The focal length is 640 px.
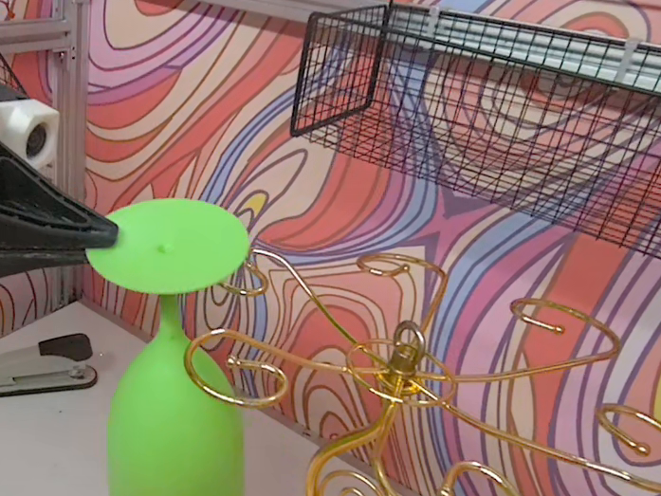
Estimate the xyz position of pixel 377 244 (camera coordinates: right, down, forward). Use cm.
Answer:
(4.3, -0.2, 74.0)

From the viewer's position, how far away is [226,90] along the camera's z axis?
77.7 centimetres

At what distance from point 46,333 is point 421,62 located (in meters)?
0.58

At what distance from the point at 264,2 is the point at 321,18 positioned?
74mm

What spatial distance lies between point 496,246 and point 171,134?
412 millimetres

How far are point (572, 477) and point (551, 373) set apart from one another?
0.336 ft

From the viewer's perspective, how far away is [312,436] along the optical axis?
0.82 meters

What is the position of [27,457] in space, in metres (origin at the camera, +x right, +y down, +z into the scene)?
(-0.333, 0.219, 0.637)

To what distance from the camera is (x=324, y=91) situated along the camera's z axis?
721mm

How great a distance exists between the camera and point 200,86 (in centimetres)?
78.9

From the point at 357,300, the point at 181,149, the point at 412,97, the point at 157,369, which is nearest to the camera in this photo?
the point at 157,369

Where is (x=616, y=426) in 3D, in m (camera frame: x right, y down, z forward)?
(0.253, 0.159, 0.679)

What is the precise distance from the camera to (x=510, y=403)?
71.7cm

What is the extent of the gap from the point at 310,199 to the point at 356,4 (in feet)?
0.66

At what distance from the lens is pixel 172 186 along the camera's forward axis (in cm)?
84.6

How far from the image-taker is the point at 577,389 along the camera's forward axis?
0.69 meters

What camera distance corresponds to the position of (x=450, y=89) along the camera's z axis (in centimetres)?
66.7

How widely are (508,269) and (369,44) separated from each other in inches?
9.82

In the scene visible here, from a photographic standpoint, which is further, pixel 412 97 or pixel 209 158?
pixel 209 158

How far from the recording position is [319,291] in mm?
785

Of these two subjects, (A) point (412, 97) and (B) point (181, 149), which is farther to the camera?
(B) point (181, 149)

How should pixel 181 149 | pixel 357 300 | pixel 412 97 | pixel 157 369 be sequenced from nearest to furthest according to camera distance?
1. pixel 157 369
2. pixel 412 97
3. pixel 357 300
4. pixel 181 149
